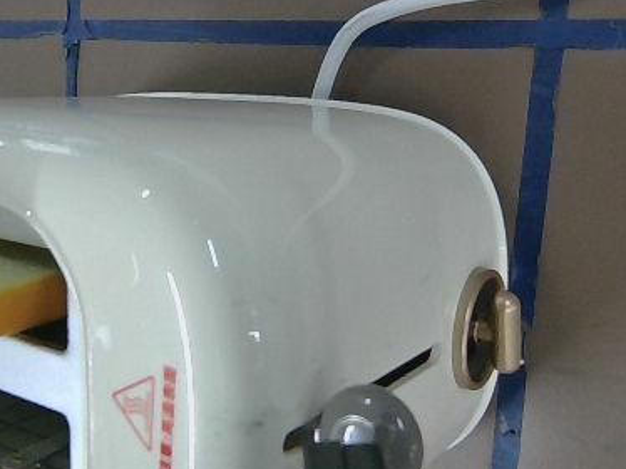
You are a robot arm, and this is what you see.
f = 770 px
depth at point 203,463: 6.4 inches.
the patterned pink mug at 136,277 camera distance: No patterned pink mug visible.
